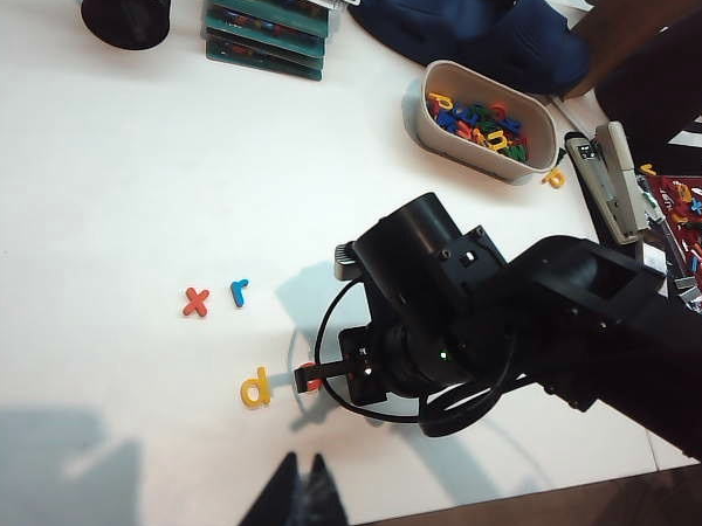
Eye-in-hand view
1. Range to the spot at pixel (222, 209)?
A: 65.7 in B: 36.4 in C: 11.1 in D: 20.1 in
D
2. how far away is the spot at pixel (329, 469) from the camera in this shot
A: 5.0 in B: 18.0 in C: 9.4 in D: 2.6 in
B
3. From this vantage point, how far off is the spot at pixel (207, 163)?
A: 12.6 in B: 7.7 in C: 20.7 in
C
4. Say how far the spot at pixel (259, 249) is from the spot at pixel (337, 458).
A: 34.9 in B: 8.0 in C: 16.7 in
B
